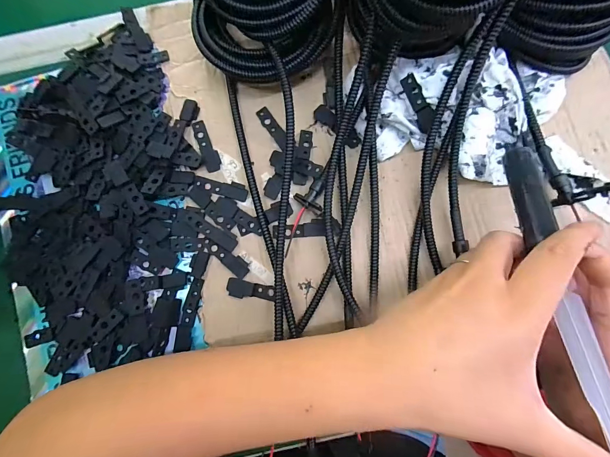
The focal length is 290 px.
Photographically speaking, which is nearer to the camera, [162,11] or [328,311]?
[328,311]

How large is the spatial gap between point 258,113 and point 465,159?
193mm

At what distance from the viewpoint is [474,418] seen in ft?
0.495

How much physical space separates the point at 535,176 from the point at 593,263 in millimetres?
71

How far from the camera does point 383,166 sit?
277mm

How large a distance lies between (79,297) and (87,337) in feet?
0.114

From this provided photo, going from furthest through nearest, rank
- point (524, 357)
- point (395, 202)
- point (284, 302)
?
point (395, 202)
point (284, 302)
point (524, 357)

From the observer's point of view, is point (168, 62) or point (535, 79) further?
point (168, 62)

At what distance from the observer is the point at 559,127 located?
27.6cm

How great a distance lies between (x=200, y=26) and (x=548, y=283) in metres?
0.322

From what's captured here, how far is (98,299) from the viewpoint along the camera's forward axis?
260 mm

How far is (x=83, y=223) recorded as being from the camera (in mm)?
268

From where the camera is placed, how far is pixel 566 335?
0.172 meters

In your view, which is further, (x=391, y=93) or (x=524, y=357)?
(x=391, y=93)

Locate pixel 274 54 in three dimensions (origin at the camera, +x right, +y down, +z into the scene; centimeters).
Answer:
(-2.6, -14.8, 25.0)

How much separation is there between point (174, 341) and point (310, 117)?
24.1 centimetres

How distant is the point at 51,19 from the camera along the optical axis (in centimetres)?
125.2

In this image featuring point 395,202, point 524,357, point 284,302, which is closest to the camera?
point 524,357

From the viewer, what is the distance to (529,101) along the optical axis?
0.264 metres

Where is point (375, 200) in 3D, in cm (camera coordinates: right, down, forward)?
(6.3, -2.5, 26.2)

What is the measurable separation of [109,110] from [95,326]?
197mm

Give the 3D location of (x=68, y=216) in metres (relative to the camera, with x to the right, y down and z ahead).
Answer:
(-0.217, -0.011, 0.270)

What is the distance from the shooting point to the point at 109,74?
0.282m
